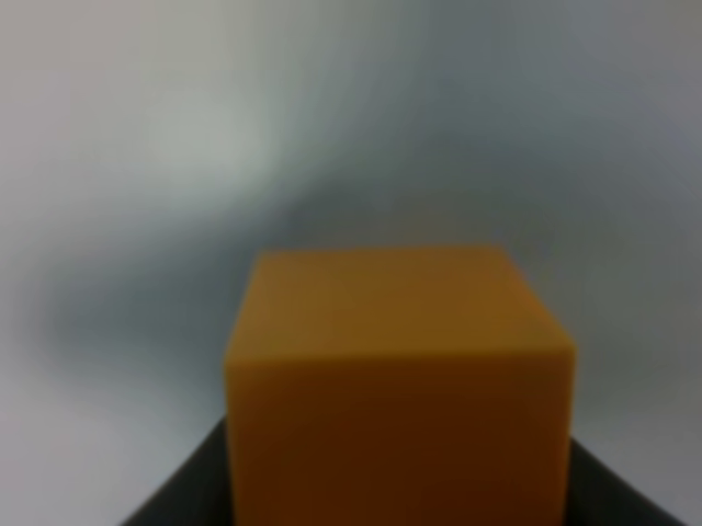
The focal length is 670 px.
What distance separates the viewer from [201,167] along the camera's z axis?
14.8cm

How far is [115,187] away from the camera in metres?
0.149

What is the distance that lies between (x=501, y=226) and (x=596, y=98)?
1.32 inches

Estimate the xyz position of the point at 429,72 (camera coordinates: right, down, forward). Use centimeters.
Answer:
(1.6, -4.1, 14.4)

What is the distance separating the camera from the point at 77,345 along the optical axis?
0.158 meters

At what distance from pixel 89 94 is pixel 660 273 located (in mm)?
133

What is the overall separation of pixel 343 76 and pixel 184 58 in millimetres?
34

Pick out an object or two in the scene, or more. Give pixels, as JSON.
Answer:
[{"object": "orange cube", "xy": [396, 385]}]

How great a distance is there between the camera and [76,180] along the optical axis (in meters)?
0.148

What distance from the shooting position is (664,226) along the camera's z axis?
153 mm

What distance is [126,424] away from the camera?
0.537ft

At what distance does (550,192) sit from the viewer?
0.491 feet

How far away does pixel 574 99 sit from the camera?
0.472ft

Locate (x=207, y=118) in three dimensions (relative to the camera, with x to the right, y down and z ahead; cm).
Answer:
(-3.2, -3.1, 14.5)

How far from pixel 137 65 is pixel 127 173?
0.91 inches
